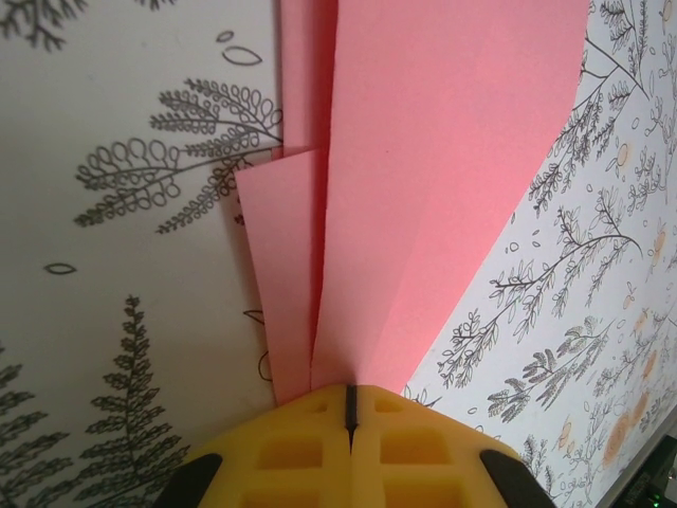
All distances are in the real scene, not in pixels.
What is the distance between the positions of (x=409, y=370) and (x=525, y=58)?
0.284ft

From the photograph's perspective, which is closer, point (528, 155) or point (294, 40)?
point (294, 40)

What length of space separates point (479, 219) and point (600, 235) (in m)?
0.09

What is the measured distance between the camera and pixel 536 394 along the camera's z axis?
0.17 m

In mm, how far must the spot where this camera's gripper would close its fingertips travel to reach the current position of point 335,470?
35

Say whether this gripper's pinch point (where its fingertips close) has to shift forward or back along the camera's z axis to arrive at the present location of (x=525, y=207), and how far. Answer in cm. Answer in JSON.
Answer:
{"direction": "forward", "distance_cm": 3.1}

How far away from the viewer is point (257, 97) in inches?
2.57

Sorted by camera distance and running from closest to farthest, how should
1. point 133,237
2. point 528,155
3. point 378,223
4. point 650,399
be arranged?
point 133,237 < point 378,223 < point 528,155 < point 650,399

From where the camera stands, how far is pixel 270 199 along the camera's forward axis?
0.07 m

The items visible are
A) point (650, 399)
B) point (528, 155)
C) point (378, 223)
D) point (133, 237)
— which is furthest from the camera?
point (650, 399)

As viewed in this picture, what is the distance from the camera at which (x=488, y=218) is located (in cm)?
11.3

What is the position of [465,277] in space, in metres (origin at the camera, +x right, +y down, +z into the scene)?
(0.034, 0.006, 0.114)

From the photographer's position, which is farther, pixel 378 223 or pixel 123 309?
pixel 378 223

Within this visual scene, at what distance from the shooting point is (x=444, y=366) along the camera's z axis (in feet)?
0.39

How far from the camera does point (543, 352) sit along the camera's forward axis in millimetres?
161

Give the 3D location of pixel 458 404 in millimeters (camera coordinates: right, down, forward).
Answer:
(37, 47, 129)

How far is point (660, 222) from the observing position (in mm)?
216

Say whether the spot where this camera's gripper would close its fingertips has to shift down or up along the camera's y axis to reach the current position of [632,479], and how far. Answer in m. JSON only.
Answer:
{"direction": "down", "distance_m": 0.156}

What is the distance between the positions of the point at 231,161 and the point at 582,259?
0.15 metres

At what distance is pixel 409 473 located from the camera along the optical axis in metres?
0.06

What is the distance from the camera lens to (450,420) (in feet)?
0.24

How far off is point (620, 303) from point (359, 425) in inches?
7.63

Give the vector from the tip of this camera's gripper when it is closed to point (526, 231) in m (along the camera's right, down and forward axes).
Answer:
(0.056, -0.042, 0.035)

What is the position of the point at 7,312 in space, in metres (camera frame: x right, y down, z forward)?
(-0.042, 0.007, 0.052)

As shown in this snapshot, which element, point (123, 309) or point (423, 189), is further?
point (423, 189)

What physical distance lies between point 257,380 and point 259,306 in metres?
0.01

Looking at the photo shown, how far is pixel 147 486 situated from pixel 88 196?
0.163 feet
